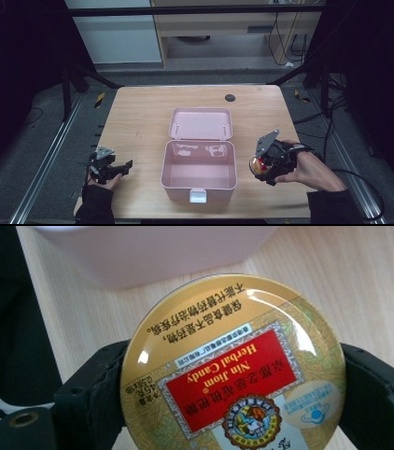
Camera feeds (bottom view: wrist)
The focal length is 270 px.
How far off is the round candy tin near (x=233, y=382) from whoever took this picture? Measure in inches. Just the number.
3.1
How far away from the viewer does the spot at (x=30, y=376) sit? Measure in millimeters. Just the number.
295
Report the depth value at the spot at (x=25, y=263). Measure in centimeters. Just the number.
27.2
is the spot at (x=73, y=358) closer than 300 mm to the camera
Yep.
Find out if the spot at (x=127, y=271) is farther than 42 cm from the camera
Nope.
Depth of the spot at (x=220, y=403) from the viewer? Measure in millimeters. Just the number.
78
